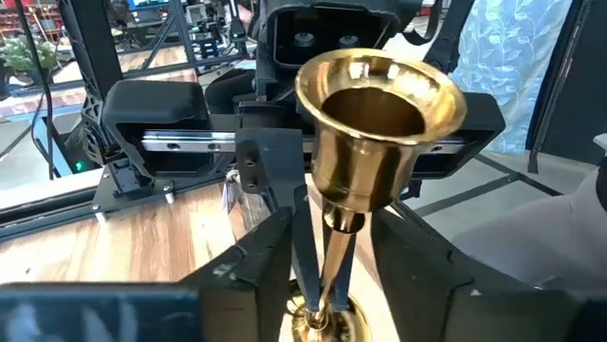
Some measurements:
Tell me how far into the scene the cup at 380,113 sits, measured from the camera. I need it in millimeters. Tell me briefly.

Close to 100 millimeters.

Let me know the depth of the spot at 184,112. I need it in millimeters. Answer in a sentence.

Its depth is about 137 millimeters.

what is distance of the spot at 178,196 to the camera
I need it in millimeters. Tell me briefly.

Close to 532 millimeters.

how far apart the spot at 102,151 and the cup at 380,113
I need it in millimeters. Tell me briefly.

Somewhere around 482 millimeters.

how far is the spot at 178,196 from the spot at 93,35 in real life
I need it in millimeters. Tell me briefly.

Looks like 265 millimeters.

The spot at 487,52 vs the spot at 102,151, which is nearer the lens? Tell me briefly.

Should be the spot at 102,151.

